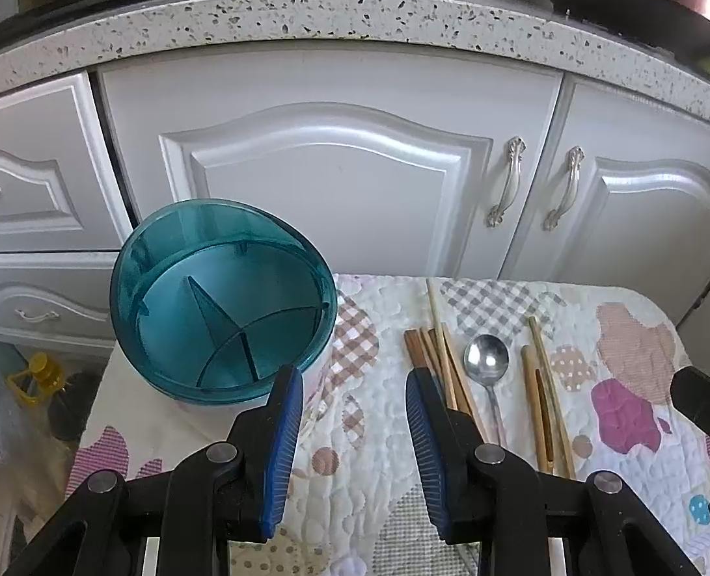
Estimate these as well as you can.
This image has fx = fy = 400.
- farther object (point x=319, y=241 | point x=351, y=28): point x=319, y=241
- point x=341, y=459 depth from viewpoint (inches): 10.4
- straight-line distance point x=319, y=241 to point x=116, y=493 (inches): 15.3
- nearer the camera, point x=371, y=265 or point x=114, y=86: point x=114, y=86
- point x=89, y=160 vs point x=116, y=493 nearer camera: point x=116, y=493
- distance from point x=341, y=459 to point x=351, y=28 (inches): 12.5
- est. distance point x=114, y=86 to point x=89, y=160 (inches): 3.2
